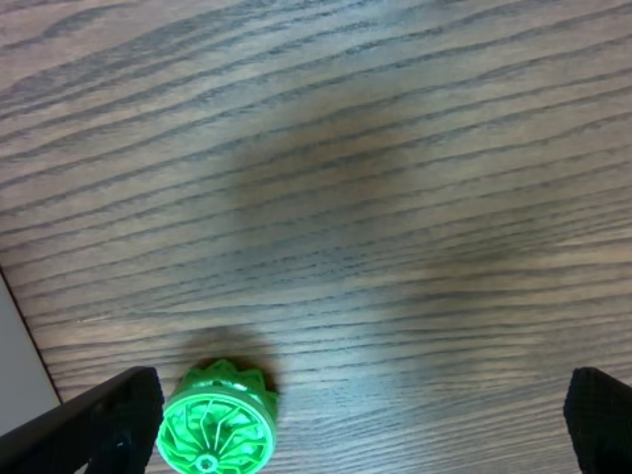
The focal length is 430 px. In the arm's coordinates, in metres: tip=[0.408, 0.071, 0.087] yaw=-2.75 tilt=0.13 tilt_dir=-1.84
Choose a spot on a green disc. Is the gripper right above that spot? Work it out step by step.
Green disc: pixel (216, 440)
Going straight down, the gripper lands at: (341, 246)
Error right in the image ≈ -0.055 m
Error up in the image ≈ -0.079 m
Image right, in the arm's axes = (cos(yaw), sin(yaw)) = (cos(-2.75), sin(-2.75)) = (-0.924, -0.382)
Image up, in the arm's axes = (-sin(yaw), cos(yaw)) = (0.382, -0.924)
Move = error right * image right + error up * image up = -0.055 * (-0.924, -0.382) + (-0.079) * (0.382, -0.924) = (0.021, 0.094) m
Goal = tip + move = (0.408, 0.071) + (0.021, 0.094) = (0.429, 0.165) m
Distance to move = sqrt(0.021^2 + 0.094^2) = 0.096 m
Lined up (within 0.02 m)? 0.096 >= 0.02, so no
